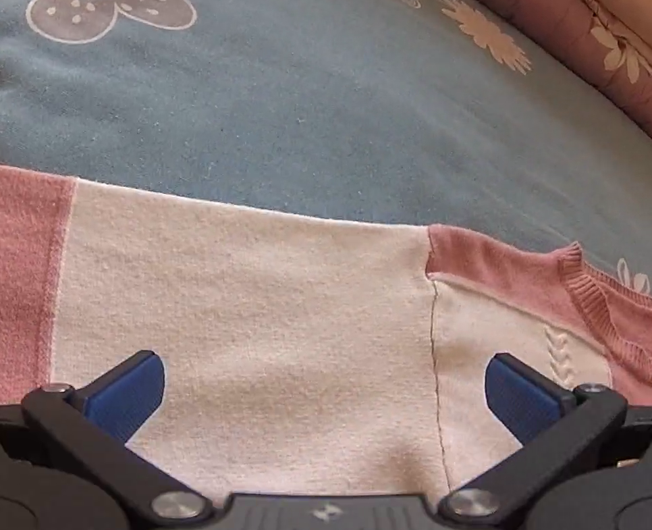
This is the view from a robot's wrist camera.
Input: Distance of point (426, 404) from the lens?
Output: 22.2 centimeters
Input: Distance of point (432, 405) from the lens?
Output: 22.3 centimeters
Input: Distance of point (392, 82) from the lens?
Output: 37.5 centimeters
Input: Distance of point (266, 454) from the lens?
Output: 17.8 centimeters
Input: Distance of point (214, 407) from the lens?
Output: 17.7 centimeters
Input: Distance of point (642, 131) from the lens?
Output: 72.9 centimeters
